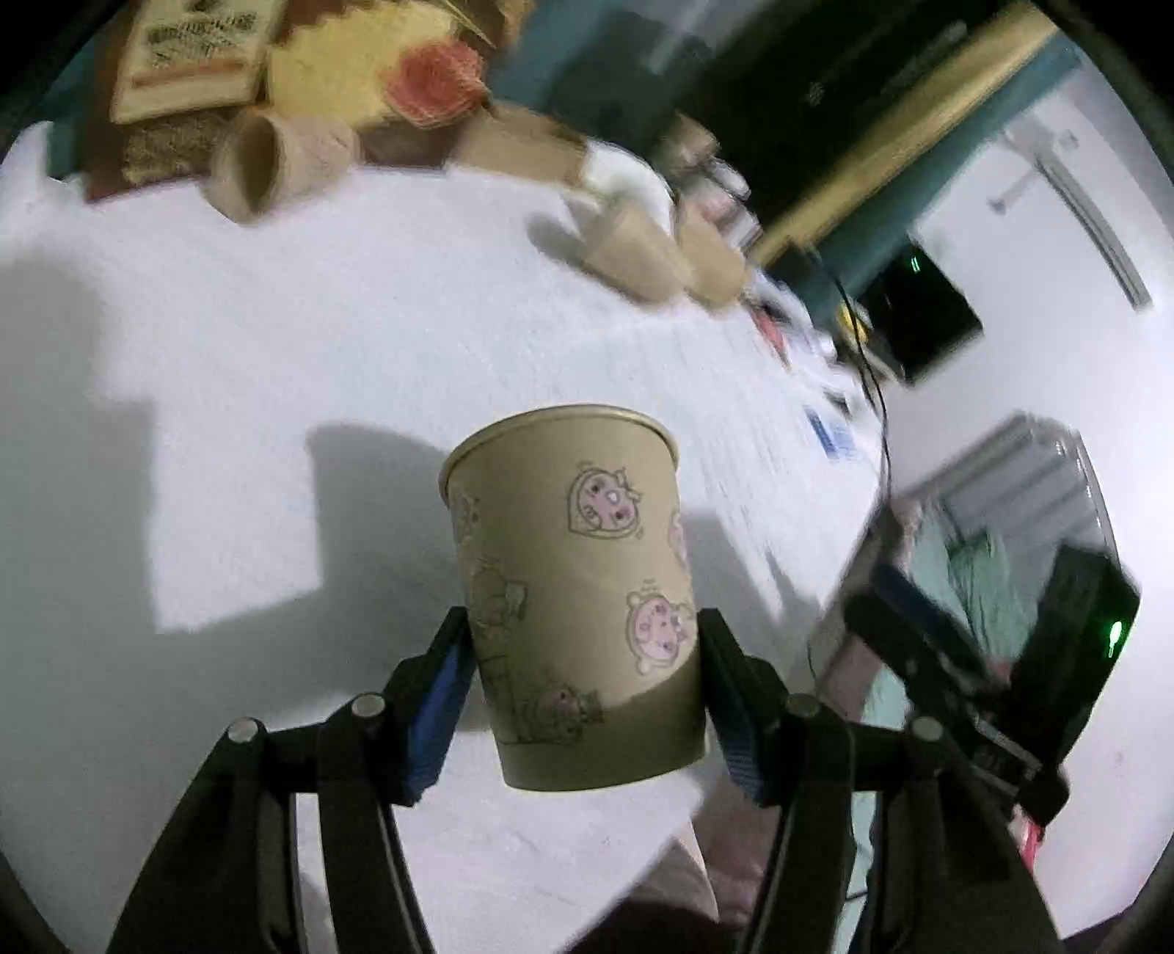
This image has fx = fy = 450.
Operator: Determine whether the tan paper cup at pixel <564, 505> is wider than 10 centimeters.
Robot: Nope
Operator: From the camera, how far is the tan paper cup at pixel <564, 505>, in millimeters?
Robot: 96 millimeters
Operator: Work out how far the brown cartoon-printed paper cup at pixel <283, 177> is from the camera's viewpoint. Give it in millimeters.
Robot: 164 millimeters
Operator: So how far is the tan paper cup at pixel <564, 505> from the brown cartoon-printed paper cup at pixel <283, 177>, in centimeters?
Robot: 25.9 centimeters
